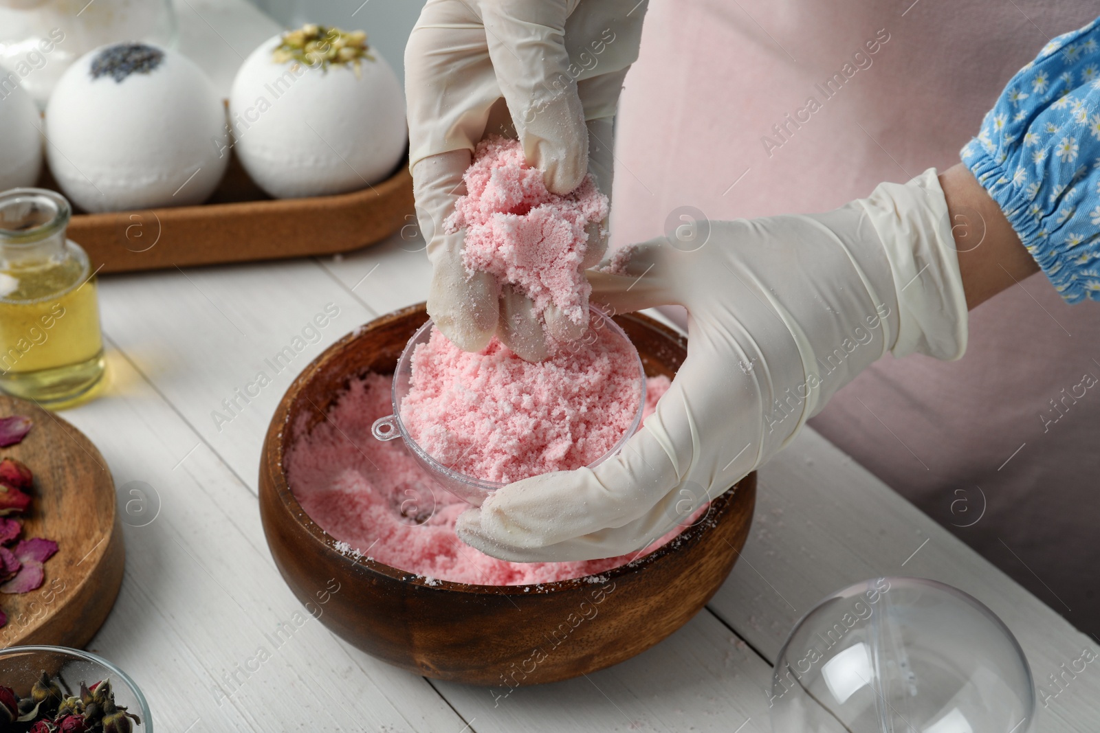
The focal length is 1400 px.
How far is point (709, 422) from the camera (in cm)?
52.4
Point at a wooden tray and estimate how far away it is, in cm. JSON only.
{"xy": [243, 225], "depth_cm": 73.6}
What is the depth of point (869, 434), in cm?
75.7
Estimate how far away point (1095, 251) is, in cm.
53.8
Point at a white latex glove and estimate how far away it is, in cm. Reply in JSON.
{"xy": [744, 363], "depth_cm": 53.0}
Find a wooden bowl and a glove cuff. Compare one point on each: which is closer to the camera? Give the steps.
Wooden bowl: pixel (484, 611), depth ≈ 49.8 cm
Glove cuff: pixel (921, 265), depth ≈ 55.6 cm
Depths: 49.8 < 55.6
Closer: wooden bowl
